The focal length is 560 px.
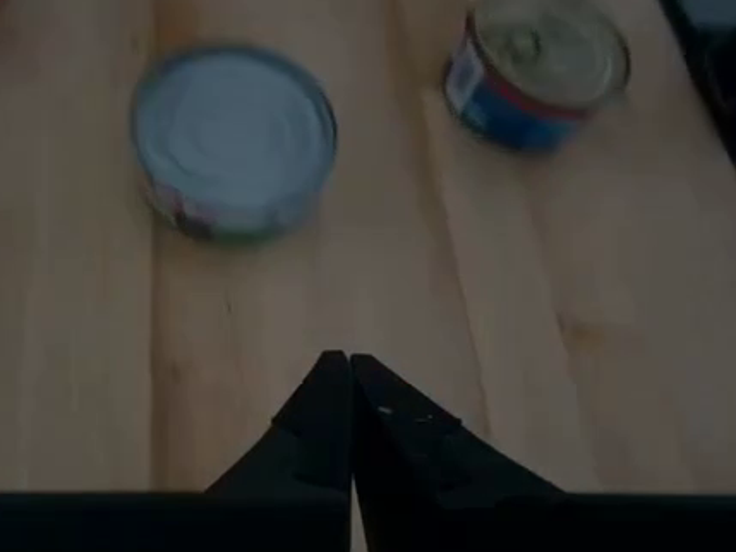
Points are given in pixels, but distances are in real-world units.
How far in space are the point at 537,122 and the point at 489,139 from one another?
0.03 meters

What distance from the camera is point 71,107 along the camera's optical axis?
0.24 meters

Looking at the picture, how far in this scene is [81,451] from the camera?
0.607 feet

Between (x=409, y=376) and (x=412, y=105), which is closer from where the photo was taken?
(x=409, y=376)

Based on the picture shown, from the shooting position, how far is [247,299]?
0.23 metres

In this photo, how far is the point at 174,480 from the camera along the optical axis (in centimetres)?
19.1

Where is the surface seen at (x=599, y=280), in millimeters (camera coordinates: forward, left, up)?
(291, -114, -2)

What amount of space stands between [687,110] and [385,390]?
0.36 m

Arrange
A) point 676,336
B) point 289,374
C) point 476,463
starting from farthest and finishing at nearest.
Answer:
point 676,336 → point 289,374 → point 476,463

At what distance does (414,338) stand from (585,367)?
0.275ft

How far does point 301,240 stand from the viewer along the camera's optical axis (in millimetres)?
248

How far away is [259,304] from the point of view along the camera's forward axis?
0.23 meters

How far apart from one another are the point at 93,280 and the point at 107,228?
0.02m

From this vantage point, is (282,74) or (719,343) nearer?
(282,74)

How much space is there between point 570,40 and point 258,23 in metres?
0.16

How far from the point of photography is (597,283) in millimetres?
289

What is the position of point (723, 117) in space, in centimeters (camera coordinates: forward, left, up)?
(36.4, -21.4, 9.6)

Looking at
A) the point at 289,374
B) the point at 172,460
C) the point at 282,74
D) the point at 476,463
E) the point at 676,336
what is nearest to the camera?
the point at 476,463

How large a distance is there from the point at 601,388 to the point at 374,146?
0.16 metres

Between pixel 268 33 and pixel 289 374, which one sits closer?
pixel 289 374

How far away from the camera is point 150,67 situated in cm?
26.1

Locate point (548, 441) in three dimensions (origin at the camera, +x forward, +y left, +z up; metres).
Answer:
(0.245, -0.076, -0.071)

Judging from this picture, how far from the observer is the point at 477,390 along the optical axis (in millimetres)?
244
